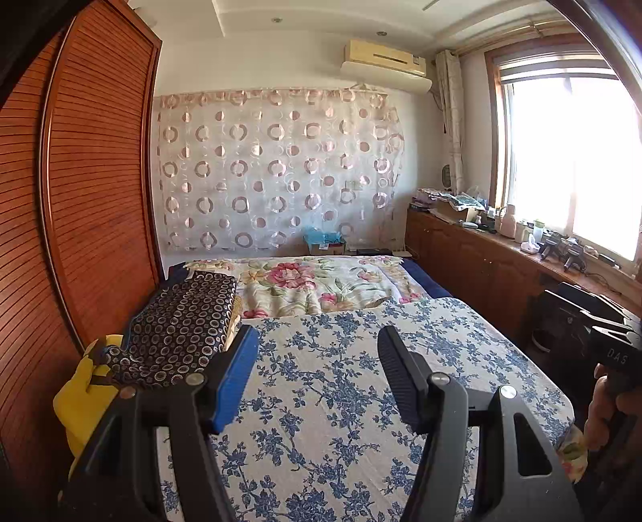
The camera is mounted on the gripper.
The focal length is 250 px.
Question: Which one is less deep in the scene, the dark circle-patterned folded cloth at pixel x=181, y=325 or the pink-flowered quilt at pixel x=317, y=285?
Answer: the dark circle-patterned folded cloth

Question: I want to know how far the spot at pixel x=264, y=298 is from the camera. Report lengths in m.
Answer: 1.07 meters

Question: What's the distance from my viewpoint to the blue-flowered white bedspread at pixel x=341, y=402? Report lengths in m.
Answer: 0.31 meters

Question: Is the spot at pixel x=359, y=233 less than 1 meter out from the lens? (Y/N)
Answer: N

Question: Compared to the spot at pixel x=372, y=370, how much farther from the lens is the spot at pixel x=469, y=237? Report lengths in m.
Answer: 1.11 meters

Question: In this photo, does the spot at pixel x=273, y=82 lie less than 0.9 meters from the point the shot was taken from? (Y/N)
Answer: N

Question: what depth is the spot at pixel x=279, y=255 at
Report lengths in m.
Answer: 2.16 meters

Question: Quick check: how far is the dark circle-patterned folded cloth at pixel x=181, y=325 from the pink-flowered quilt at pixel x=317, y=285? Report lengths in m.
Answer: 0.89 meters

